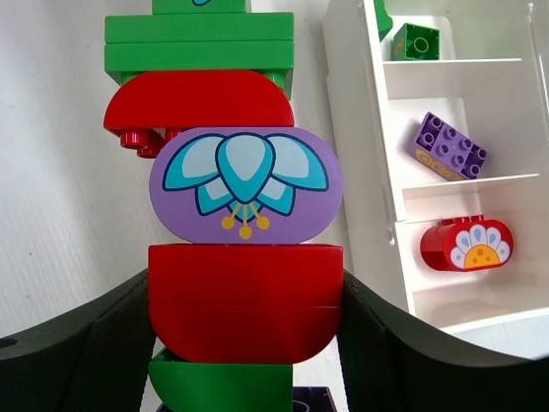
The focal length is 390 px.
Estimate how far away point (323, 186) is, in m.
0.12
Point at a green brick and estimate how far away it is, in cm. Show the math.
Position in the image: (257, 26)
Edges: (105, 30), (292, 26)
Size in the image = sqrt((292 - 105)^2 + (30 - 26)^2) = 187 px
Physical size: about 6.2 cm
Depth = focal length * physical size / size in the image = 390 * 6.2 / 187 = 12.9 cm
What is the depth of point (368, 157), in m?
0.26
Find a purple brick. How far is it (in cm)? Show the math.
Position in the image: (442, 148)
Edges: (418, 132), (479, 173)
Size in the image = sqrt((479 - 418)^2 + (173 - 132)^2) = 73 px
Physical size: about 6.1 cm
Depth = focal length * physical size / size in the image = 390 * 6.1 / 73 = 32.6 cm
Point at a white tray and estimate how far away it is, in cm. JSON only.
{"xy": [501, 85], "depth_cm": 30.5}
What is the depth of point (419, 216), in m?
0.33
